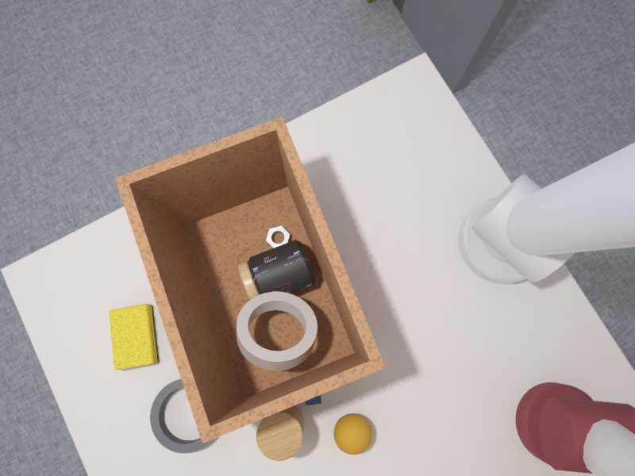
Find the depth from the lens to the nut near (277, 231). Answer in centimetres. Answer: 73.6 cm.
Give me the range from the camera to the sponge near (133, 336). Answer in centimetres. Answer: 69.6 cm.
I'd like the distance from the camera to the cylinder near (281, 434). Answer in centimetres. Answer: 61.2 cm.
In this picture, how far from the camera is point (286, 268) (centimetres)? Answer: 66.6 cm.
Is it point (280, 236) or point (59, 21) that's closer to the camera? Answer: Point (280, 236).
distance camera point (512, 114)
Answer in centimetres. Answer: 171.5 cm.
